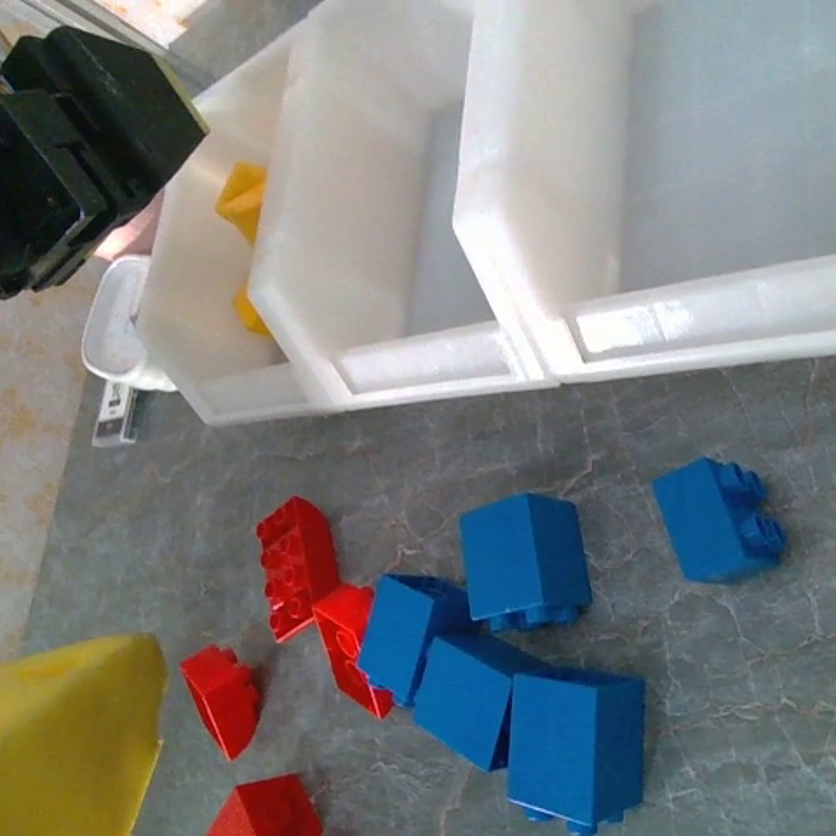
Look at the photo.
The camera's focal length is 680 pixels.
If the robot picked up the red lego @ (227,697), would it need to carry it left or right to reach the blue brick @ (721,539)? Right.
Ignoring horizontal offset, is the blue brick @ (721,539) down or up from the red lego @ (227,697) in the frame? Up.
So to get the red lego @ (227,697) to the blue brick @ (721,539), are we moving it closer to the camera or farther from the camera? Closer.
